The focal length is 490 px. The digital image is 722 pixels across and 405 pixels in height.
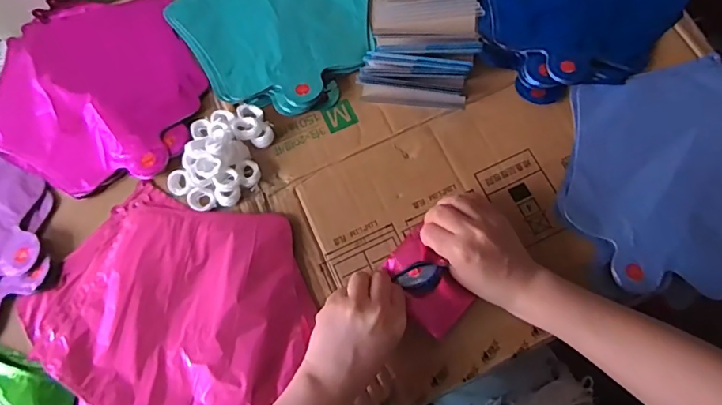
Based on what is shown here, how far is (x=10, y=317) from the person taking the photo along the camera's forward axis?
0.492m

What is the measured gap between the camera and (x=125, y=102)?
551mm

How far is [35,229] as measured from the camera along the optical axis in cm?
51.9

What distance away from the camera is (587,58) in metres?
0.510

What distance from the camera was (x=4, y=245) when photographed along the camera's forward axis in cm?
50.9

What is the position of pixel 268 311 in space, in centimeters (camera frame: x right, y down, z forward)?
(-8.4, 10.0, 46.1)

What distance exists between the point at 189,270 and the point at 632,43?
52.4 cm

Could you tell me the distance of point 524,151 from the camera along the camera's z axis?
50.1 centimetres

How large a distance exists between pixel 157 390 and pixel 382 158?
303mm

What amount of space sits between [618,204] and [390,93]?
25.8 cm

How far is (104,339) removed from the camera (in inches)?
18.62

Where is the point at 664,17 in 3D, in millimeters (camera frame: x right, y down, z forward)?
(343, -209, 523)

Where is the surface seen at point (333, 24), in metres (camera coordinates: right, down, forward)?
(-0.031, -0.208, 0.563)

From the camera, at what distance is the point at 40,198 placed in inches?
20.82

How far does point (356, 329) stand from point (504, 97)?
0.970ft

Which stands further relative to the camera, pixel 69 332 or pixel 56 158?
pixel 56 158

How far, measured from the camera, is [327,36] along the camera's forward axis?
553 mm

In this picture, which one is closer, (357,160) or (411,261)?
(411,261)

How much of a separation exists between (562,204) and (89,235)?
484mm

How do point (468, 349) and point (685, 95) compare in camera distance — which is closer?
point (468, 349)

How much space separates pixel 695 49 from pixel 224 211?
1.797ft
